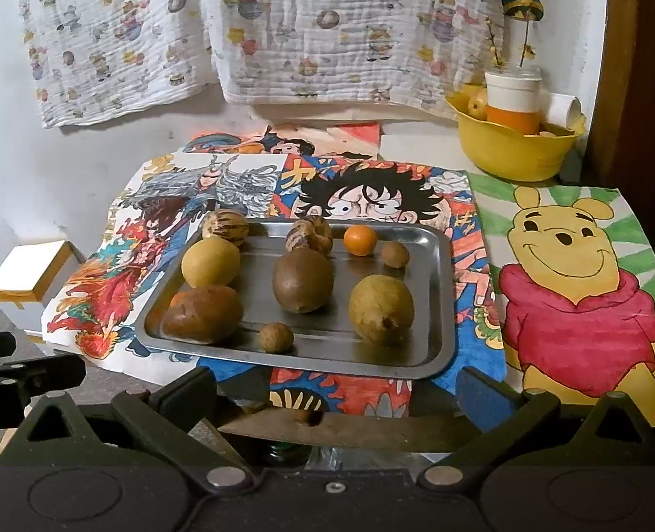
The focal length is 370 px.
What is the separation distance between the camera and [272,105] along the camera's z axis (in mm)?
603

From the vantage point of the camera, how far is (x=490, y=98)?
450mm

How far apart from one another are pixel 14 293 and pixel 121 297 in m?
0.833

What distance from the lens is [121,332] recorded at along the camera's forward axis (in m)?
0.348

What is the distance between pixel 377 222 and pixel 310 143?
0.281 m

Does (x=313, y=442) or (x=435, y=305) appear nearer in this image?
(x=435, y=305)

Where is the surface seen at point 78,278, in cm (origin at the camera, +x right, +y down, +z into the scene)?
(-33.1, 1.4, 41.5)

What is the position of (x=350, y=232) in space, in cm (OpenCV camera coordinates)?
(2.4, -3.5, 38.9)

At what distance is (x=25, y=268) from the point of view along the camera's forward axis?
88.9 cm

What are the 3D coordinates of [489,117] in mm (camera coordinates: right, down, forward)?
(230, -215, 469)

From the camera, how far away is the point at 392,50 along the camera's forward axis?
0.508 m

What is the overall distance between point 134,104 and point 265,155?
0.348m

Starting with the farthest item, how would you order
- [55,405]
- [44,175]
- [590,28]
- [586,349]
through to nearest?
[44,175]
[590,28]
[586,349]
[55,405]

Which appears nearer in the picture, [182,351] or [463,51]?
[182,351]

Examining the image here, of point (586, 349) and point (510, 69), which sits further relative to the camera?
point (510, 69)

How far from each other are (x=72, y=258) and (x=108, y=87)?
0.627 m

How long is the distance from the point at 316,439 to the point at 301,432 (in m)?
0.027

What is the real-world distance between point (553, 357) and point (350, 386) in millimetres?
181

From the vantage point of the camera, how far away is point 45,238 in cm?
97.3

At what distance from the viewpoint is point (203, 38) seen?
1.751 feet

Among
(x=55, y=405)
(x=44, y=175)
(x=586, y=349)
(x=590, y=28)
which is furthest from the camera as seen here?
(x=44, y=175)

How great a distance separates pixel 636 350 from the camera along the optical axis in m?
0.258

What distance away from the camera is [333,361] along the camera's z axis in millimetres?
293
